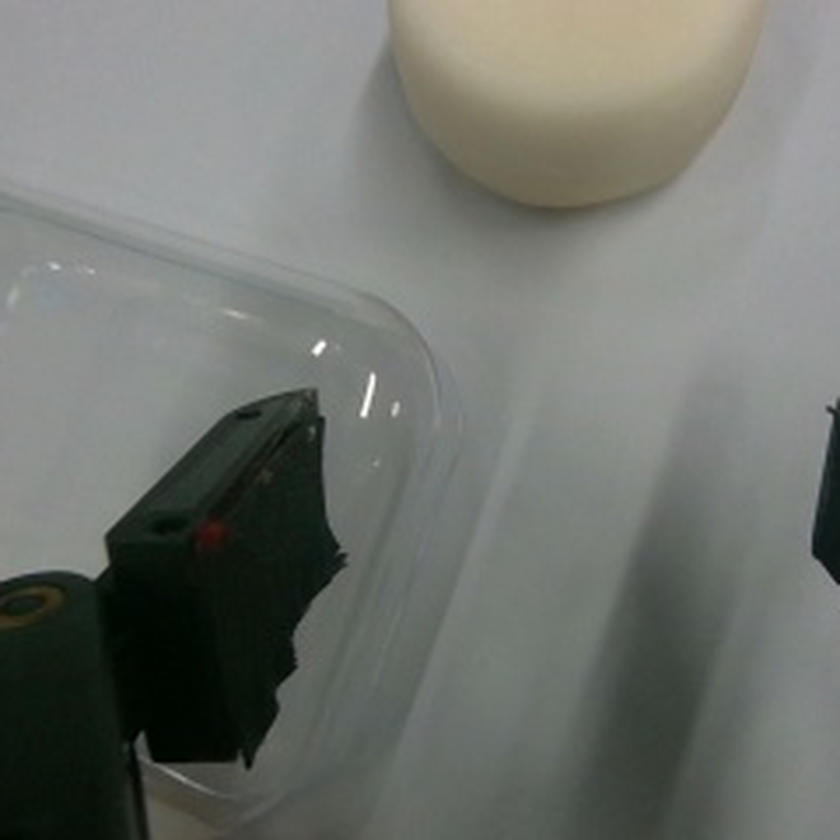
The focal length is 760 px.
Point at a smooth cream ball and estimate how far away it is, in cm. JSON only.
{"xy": [568, 92], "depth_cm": 11.7}
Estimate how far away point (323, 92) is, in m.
0.165
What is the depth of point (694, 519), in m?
0.141
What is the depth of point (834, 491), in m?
0.093
